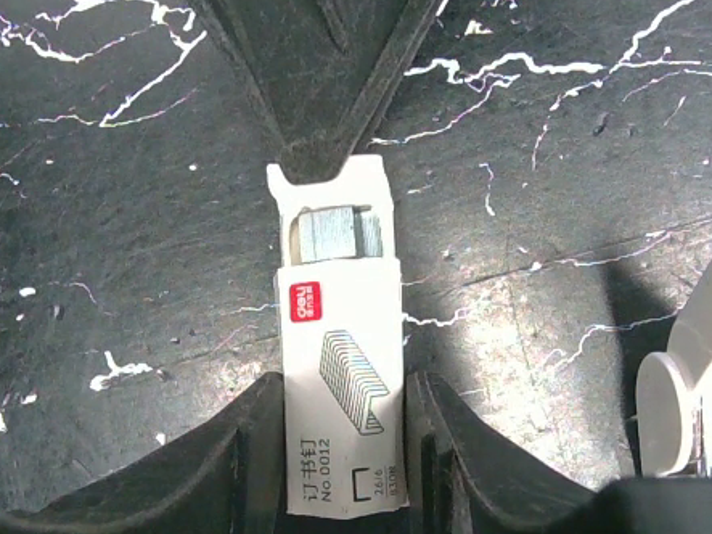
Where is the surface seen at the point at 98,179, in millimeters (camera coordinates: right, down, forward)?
(-65, -22, 165)

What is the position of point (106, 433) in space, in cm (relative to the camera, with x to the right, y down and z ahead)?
(-6.2, 4.2, 15.7)

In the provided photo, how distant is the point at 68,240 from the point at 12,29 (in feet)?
0.189

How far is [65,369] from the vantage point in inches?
6.29

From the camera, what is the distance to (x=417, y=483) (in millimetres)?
131

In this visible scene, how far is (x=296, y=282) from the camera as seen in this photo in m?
0.139

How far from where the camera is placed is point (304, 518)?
0.150 m

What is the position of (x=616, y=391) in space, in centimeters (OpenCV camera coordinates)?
(6.2, 3.0, 14.7)

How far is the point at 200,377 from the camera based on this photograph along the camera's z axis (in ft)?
0.513

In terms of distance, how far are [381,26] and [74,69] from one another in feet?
0.302

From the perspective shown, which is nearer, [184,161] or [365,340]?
[365,340]

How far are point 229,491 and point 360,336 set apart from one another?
0.052 meters

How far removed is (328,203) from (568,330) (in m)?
0.065

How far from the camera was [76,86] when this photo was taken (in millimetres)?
168

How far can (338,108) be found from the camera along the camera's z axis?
0.429 feet

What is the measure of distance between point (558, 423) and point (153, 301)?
10.4cm

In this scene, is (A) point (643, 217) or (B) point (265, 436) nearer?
(B) point (265, 436)

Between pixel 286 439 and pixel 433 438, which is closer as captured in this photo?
pixel 433 438

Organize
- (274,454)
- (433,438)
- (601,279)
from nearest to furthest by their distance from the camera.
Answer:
(433,438)
(274,454)
(601,279)

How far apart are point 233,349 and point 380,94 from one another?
0.233ft

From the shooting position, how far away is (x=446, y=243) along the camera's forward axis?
6.10 inches

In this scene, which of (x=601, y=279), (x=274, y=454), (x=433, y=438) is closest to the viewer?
(x=433, y=438)

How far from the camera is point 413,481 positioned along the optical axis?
0.133 m
